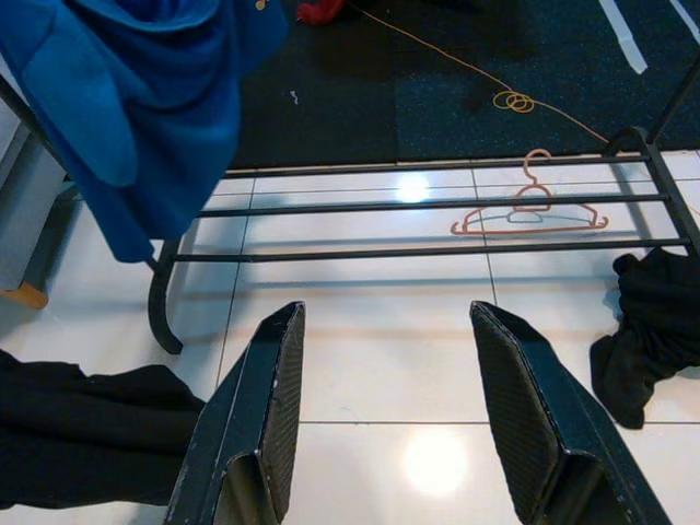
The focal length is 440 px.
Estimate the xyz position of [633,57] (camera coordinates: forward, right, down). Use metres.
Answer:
(1.277, 0.816, -0.576)

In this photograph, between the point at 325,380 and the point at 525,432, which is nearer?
the point at 525,432

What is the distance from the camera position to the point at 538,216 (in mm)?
1018

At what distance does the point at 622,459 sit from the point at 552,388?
0.046 feet

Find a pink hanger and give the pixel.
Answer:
[535,210]

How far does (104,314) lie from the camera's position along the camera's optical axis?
93.5 cm

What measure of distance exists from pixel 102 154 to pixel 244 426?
0.372m

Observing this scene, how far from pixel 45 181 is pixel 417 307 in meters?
0.807

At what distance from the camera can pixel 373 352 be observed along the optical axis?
2.857 ft

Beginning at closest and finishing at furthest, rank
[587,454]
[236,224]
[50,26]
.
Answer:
[587,454], [50,26], [236,224]

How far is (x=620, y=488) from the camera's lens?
0.063 meters

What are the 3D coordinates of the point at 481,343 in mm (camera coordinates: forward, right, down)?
(103, 30, 21)

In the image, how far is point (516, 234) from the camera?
0.996m

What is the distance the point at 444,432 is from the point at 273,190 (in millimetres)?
681

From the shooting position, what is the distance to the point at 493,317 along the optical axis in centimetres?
9.8

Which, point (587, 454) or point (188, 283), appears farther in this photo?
point (188, 283)

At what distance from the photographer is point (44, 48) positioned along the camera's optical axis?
0.329 metres

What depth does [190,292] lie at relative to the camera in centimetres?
95.6
